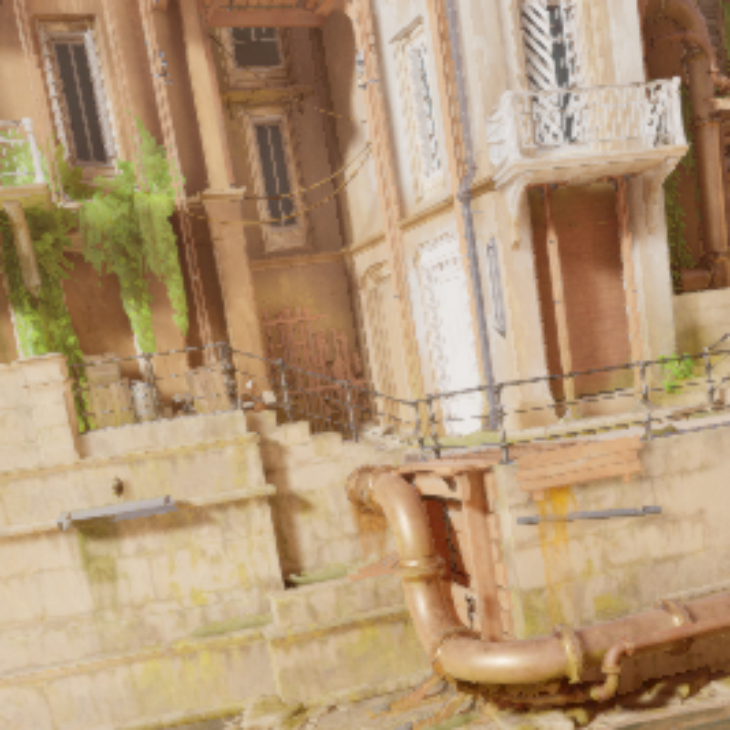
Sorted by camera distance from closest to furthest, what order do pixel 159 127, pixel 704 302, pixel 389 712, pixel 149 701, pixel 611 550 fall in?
pixel 611 550 → pixel 389 712 → pixel 149 701 → pixel 704 302 → pixel 159 127

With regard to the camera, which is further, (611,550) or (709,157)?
(709,157)

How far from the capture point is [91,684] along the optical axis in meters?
12.6

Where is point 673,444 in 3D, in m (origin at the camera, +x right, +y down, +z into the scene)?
(3.99, 1.07, 11.14)

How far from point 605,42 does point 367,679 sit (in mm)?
12609

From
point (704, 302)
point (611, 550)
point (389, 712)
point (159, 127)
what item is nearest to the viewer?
point (611, 550)

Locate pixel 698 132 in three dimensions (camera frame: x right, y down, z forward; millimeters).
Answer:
(7282, -4789, 20243)

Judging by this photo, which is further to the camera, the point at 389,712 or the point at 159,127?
the point at 159,127

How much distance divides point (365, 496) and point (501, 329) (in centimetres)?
552

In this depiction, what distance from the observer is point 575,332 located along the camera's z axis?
57.2ft

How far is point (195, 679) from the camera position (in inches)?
503

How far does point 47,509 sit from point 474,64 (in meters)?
10.9

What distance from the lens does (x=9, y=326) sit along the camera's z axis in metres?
18.5

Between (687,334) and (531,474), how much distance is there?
8586mm

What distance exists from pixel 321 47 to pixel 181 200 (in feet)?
17.6

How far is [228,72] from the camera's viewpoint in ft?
72.4

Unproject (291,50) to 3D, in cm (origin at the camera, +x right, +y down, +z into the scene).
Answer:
(-162, -687, 2238)

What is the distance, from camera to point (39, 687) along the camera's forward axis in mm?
12578

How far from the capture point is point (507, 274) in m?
16.9

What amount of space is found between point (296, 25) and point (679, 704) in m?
17.2

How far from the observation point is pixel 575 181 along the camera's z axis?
17313 mm

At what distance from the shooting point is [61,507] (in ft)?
42.8

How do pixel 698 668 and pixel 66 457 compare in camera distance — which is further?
pixel 66 457
